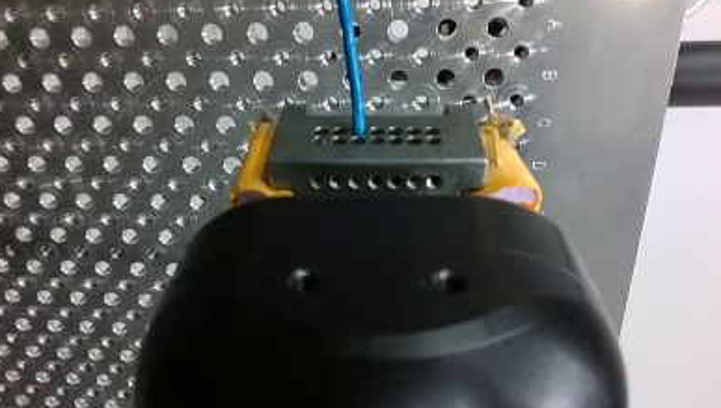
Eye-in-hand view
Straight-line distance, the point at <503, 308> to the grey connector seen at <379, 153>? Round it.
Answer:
6 cm
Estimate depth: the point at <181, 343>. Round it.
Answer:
8 cm
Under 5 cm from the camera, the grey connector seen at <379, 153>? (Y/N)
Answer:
N
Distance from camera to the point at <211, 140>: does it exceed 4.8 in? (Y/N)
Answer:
Y
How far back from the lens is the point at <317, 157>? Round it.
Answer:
12 cm
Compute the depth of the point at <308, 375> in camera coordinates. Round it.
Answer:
7 cm
